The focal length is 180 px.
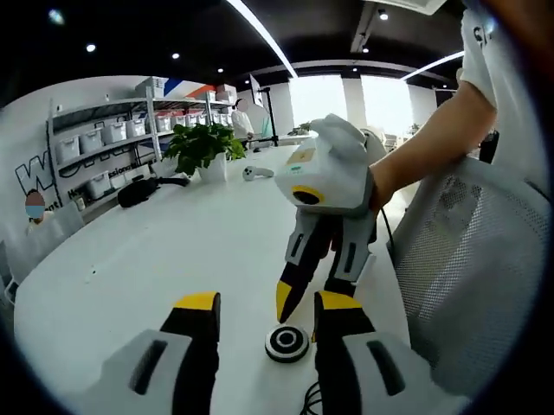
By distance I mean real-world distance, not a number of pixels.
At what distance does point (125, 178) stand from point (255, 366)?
8.693 ft

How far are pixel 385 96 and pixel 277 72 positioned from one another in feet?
11.17

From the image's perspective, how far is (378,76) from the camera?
149.94 inches

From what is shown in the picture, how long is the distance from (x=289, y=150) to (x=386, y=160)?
1.38m

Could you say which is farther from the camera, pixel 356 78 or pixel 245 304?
pixel 356 78

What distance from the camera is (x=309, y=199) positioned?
146 mm

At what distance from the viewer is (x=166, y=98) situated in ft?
6.87

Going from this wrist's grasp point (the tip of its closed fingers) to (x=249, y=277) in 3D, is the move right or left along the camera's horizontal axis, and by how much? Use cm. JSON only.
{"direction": "left", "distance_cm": 3.8}

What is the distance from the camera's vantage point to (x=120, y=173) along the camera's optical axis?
197.5cm

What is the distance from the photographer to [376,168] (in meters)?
0.20

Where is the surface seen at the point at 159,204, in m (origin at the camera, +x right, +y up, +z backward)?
(-0.459, 0.025, -0.640)

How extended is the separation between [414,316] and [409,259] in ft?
0.29

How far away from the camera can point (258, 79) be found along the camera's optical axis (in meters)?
4.70

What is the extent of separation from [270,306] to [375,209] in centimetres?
16.8

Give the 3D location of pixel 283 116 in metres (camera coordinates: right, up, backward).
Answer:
(0.311, 2.888, -5.077)

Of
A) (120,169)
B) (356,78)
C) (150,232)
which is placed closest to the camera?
(150,232)

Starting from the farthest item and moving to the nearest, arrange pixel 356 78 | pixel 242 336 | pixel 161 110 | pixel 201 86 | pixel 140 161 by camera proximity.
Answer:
pixel 356 78 → pixel 201 86 → pixel 161 110 → pixel 140 161 → pixel 242 336

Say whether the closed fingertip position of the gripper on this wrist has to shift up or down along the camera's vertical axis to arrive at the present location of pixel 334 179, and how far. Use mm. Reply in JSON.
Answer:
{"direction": "up", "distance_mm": 81}

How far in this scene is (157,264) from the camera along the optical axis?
29.5 centimetres

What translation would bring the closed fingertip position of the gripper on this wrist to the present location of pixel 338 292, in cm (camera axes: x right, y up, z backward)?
(5.5, -1.5, -2.9)

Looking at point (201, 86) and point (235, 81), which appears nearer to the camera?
point (201, 86)

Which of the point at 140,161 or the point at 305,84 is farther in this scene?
the point at 305,84

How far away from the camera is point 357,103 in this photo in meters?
4.42

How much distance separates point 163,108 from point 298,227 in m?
3.51

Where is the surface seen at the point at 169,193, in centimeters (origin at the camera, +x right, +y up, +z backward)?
(-49.7, 8.3, -77.3)

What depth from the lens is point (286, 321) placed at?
180mm

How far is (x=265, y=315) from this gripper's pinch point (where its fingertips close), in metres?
0.10
